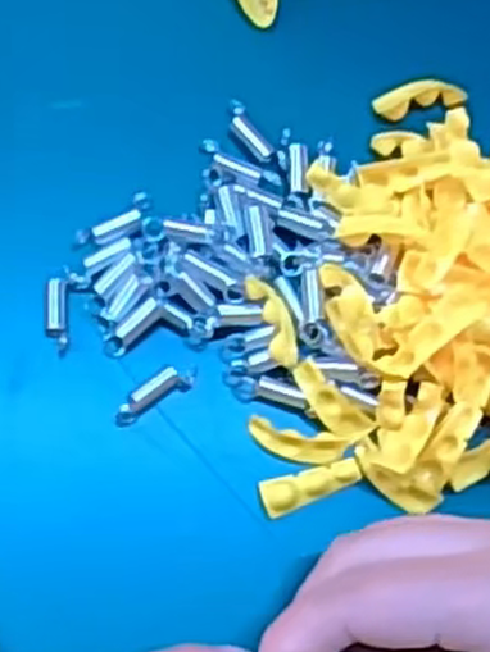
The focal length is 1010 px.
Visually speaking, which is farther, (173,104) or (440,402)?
(173,104)

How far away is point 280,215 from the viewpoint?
12.49 inches

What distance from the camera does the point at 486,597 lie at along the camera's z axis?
236mm

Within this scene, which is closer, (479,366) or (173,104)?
(479,366)

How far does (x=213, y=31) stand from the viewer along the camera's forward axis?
37.0 centimetres

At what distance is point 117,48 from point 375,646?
0.240 metres

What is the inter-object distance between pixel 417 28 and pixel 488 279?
0.104m

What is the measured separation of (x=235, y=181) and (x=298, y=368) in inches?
2.39

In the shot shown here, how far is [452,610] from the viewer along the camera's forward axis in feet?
0.784

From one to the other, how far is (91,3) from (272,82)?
72mm

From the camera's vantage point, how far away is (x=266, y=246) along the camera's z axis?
31.1 cm

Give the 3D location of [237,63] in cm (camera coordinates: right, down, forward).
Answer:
(-0.3, -9.1, 36.9)

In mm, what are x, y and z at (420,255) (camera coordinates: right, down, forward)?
(49, -19, 293)

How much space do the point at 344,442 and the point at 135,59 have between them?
0.168 m

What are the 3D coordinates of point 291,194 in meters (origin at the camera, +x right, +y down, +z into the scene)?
(0.014, -0.040, 0.320)

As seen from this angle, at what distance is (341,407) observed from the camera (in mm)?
304

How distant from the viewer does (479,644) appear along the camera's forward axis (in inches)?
9.28

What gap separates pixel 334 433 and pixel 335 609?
0.230 ft

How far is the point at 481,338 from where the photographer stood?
301 mm

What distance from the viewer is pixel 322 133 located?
1.198 ft

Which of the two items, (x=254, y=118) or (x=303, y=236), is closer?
(x=303, y=236)
